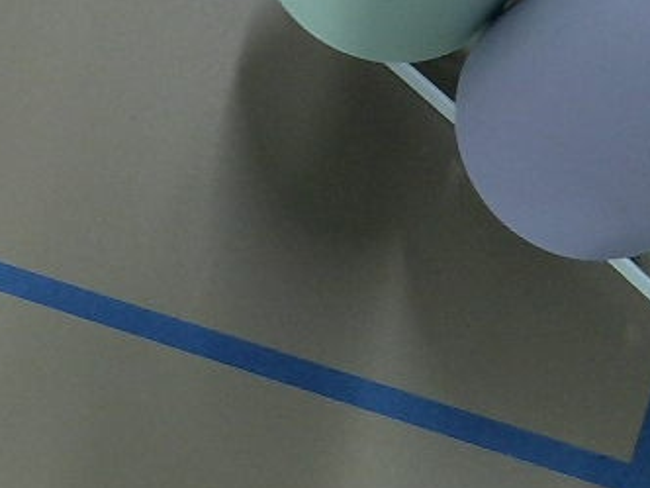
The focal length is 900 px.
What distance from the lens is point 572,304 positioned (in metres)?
0.31

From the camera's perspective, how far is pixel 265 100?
31.6 centimetres

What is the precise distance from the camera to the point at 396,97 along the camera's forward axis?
31.7cm

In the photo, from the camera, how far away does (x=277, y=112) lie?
12.44 inches

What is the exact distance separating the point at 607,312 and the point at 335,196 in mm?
99

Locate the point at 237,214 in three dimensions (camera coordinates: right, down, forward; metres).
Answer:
(-0.030, -0.010, 0.312)

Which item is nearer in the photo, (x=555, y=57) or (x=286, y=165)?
(x=555, y=57)

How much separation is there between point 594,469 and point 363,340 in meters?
0.09

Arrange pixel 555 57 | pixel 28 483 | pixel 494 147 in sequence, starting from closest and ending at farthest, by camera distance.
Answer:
1. pixel 555 57
2. pixel 494 147
3. pixel 28 483

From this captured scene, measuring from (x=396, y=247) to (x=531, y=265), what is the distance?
0.149 feet

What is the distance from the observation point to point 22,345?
30.8cm

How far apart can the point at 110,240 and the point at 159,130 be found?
4.2cm

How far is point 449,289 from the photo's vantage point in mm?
311

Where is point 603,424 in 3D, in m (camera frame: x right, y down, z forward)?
(0.093, 0.060, 0.307)

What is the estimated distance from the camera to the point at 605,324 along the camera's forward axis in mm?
310

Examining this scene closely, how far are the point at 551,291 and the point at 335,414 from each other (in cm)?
8.4

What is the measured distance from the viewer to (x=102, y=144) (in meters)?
0.32

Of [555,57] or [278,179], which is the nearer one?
[555,57]

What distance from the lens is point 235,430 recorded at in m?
0.30

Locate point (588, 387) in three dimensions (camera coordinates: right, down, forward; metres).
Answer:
(0.088, 0.048, 0.308)

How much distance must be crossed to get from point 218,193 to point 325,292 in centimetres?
5.1

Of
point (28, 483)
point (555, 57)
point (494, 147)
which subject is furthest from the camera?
point (28, 483)
